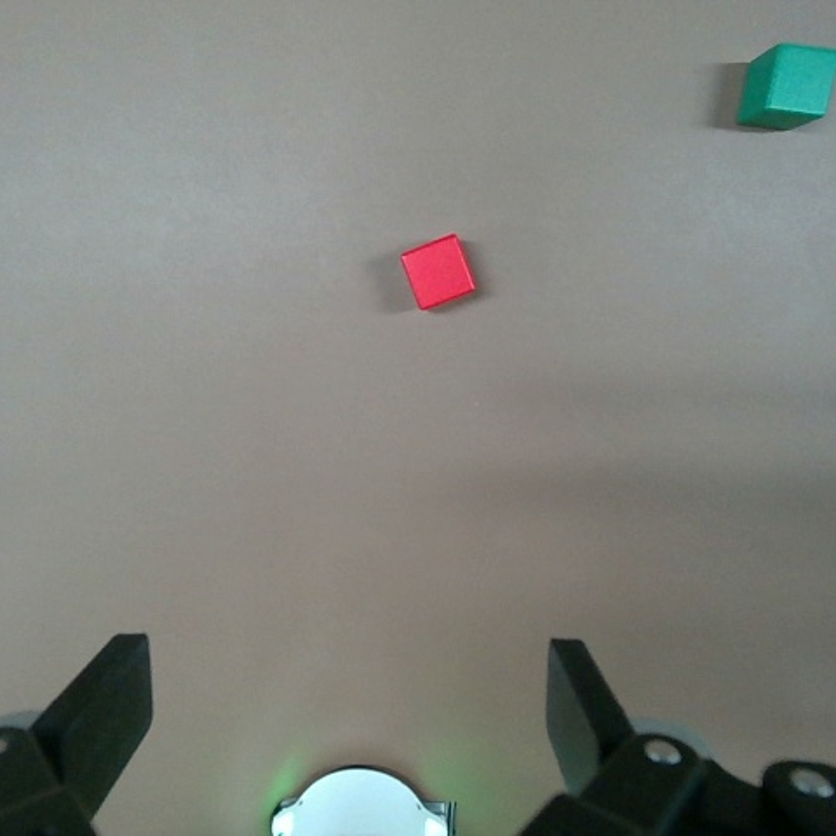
Operator: Depth estimate for the red cube near column 439, row 274, please.
Options: 56.4 cm | 35.7 cm | 140.9 cm | 89.2 cm
Robot: 56.4 cm
Operator: What's the actual width across the green cube near column 788, row 91?
Options: 3.0 cm | 9.7 cm | 4.4 cm | 6.5 cm
Robot: 6.5 cm
Operator: Set the gripper width for the red cube near column 439, row 274: how wide is it?
Options: 4.9 cm | 11.6 cm | 7.6 cm | 17.9 cm
Robot: 4.9 cm
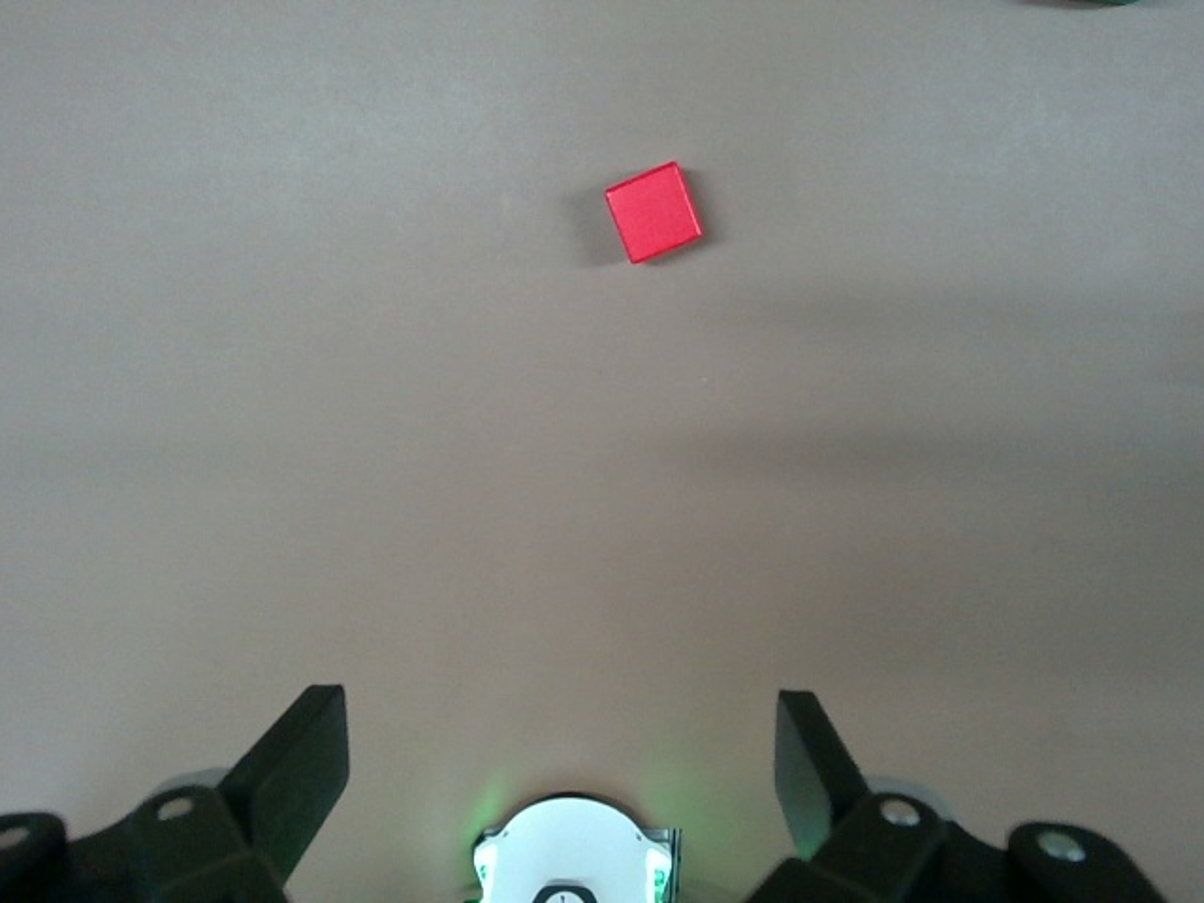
Operator: Depth estimate for the red cube, please.
Options: 82.1 cm | 46.6 cm | 26.5 cm
Robot: 46.6 cm
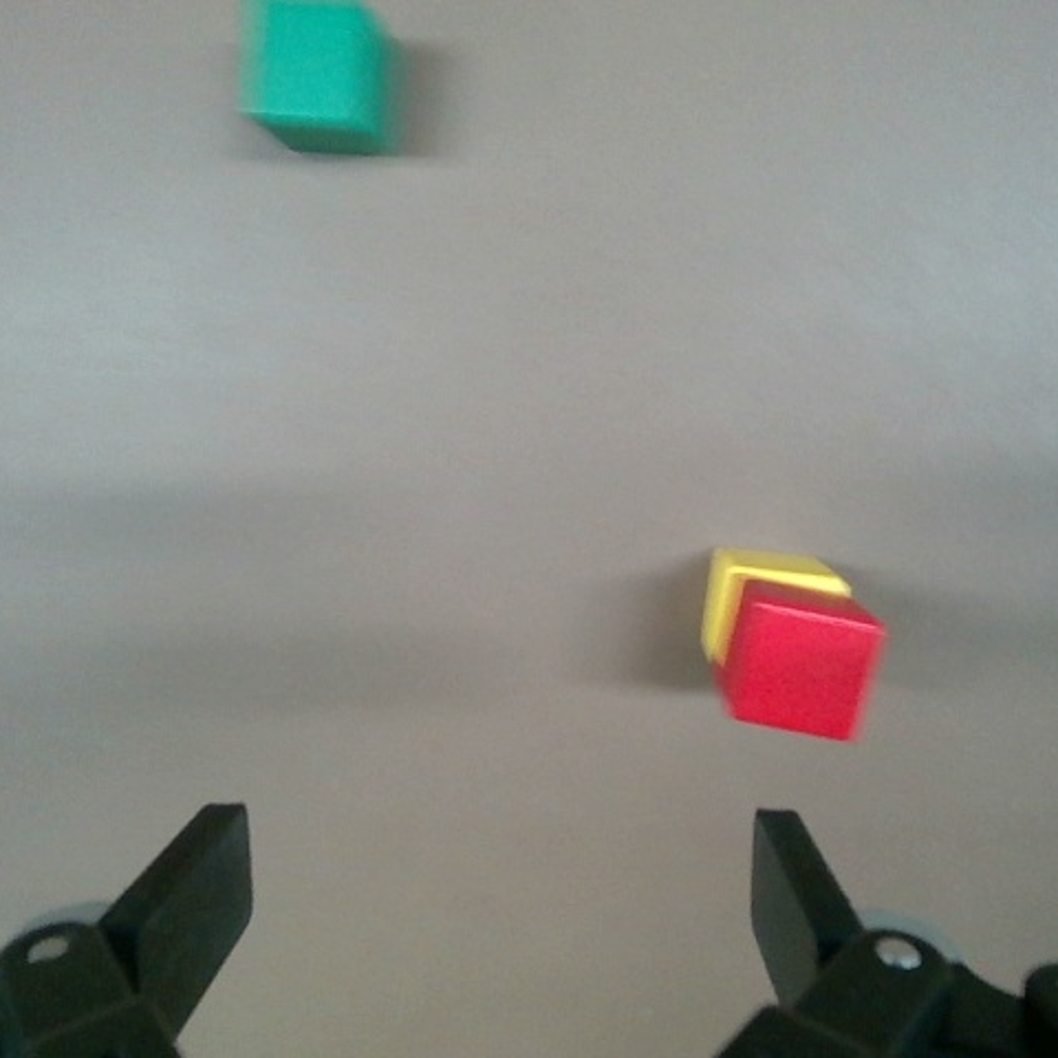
Operator: Depth estimate for the red cube near column 805, row 649, please.
Options: 32.0 cm | 20.1 cm | 51.1 cm | 12.6 cm
Robot: 32.0 cm
